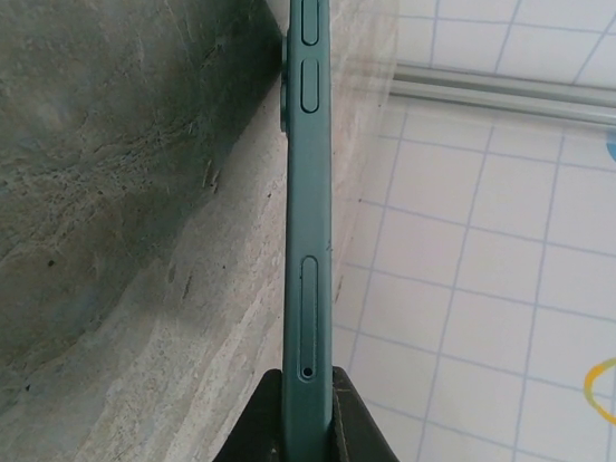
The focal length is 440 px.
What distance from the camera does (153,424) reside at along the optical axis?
11.9 cm

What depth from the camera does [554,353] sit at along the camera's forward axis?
17.42 inches

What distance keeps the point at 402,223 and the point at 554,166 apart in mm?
179

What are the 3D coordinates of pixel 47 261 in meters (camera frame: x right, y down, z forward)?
(-0.044, 0.005, 0.072)

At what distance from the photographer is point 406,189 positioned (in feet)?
1.68

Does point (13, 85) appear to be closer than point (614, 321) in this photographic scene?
Yes

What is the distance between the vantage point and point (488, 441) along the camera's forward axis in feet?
1.41

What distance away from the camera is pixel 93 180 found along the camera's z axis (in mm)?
79

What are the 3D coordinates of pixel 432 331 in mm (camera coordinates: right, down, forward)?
(132, 108, 466)

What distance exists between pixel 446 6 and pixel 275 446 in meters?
0.46

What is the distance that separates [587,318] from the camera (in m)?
0.45

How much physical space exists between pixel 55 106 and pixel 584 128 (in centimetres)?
56.0

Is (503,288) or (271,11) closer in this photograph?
(271,11)

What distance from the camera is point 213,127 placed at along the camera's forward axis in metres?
0.12

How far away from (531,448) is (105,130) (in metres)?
0.49

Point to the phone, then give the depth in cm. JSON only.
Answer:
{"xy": [307, 251], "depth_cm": 7.4}

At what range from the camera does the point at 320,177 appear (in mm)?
77

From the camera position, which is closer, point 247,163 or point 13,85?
point 13,85
